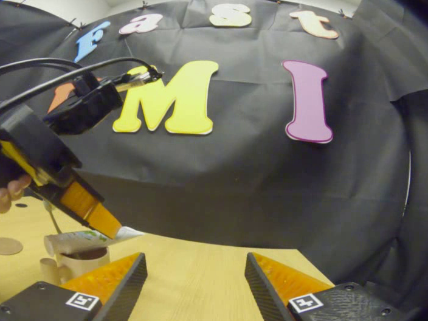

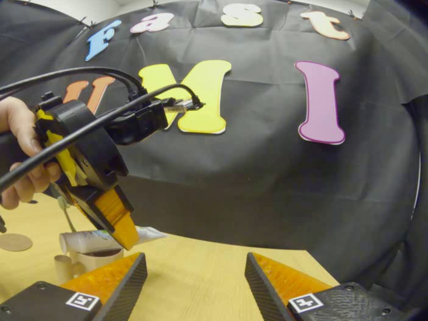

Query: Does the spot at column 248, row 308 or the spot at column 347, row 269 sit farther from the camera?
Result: The spot at column 347, row 269
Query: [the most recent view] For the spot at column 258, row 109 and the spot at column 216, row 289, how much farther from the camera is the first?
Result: 270 mm
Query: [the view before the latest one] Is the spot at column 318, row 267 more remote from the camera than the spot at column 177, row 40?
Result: No
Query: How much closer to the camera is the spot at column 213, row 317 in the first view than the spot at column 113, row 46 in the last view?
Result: 520 mm
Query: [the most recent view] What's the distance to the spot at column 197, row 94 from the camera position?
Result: 590 mm
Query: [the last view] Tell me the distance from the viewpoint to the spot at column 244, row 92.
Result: 563 mm
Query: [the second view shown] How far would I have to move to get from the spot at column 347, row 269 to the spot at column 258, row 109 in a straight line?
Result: 652 mm
